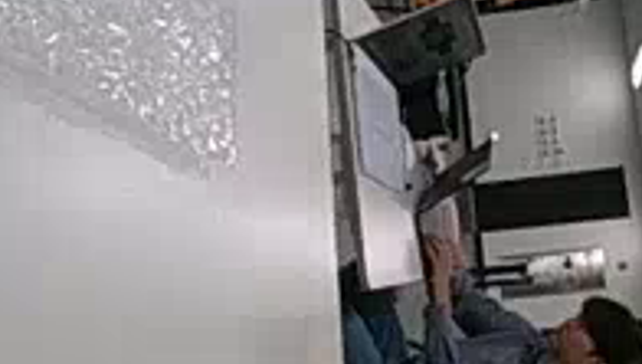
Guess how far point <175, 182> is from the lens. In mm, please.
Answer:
About 401 mm
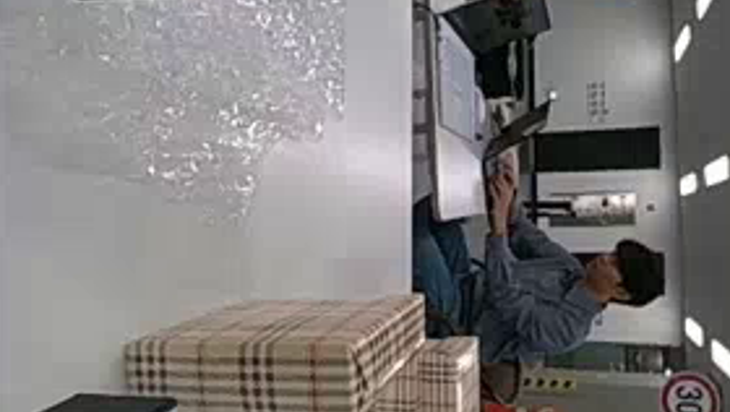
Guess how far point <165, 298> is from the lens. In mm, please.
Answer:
About 281 mm
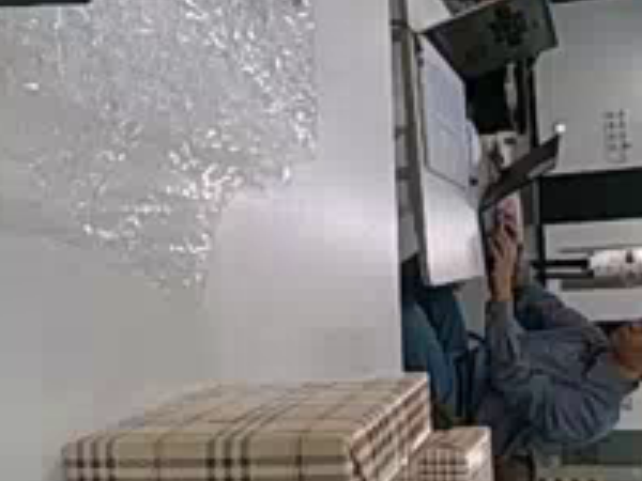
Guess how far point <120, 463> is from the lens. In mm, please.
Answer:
About 242 mm
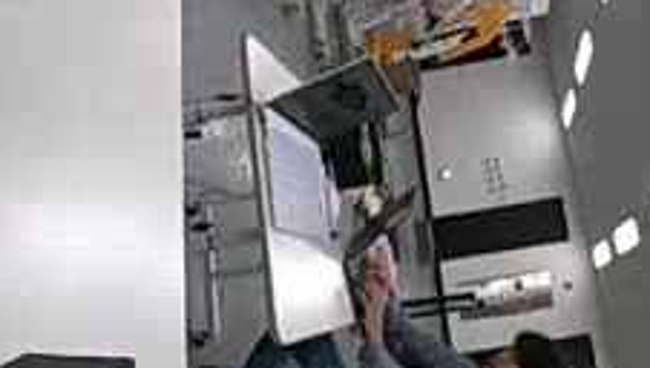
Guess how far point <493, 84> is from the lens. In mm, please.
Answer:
About 7820 mm
